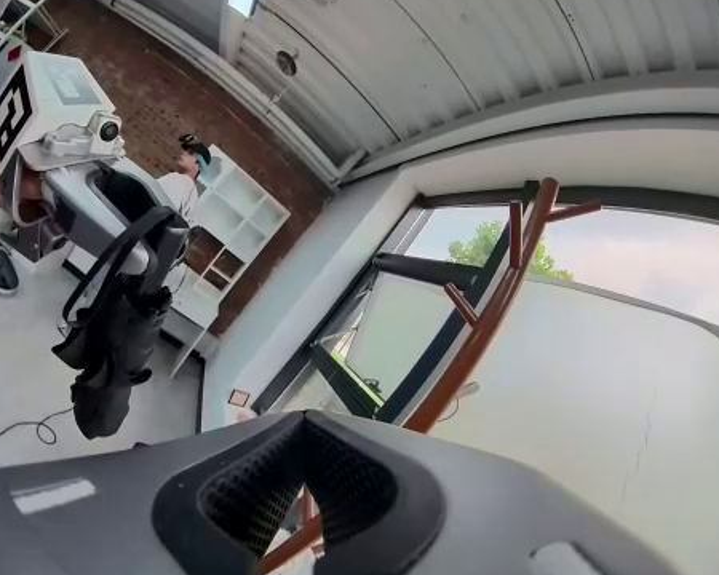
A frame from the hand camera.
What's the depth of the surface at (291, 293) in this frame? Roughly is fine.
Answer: Around 1.8 metres.
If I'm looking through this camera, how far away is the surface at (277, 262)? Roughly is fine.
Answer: Around 2.6 metres.
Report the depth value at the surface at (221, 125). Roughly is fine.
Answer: Around 2.0 metres.
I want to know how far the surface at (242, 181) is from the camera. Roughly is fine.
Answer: Around 2.0 metres.
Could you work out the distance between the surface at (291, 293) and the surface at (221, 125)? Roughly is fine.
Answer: Around 2.0 metres.
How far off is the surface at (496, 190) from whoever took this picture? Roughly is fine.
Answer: Around 1.5 metres.
